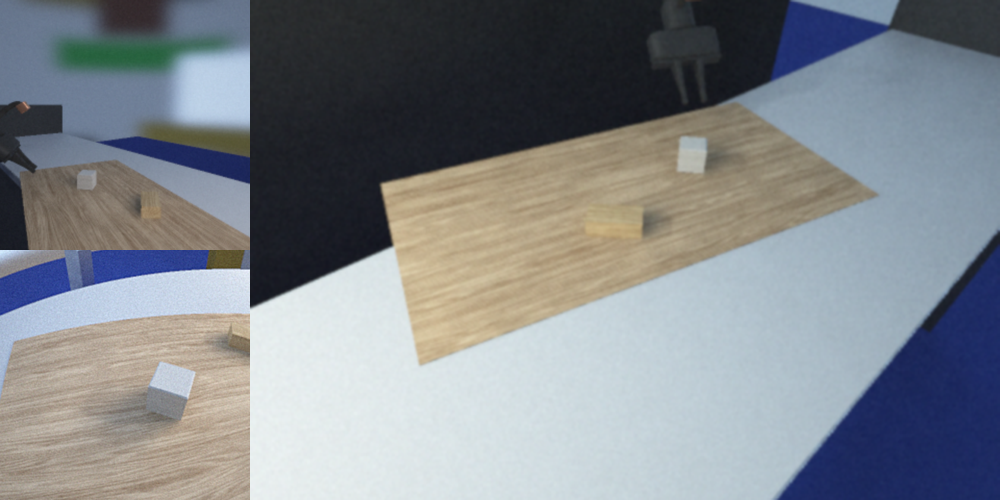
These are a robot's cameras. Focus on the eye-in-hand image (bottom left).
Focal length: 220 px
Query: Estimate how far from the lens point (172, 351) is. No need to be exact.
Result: 32 centimetres.
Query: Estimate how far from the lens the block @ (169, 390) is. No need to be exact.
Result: 21 centimetres.
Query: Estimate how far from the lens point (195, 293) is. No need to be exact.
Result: 47 centimetres.
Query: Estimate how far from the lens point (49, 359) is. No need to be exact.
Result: 31 centimetres.
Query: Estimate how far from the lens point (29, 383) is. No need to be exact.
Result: 28 centimetres.
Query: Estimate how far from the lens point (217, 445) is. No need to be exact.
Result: 21 centimetres.
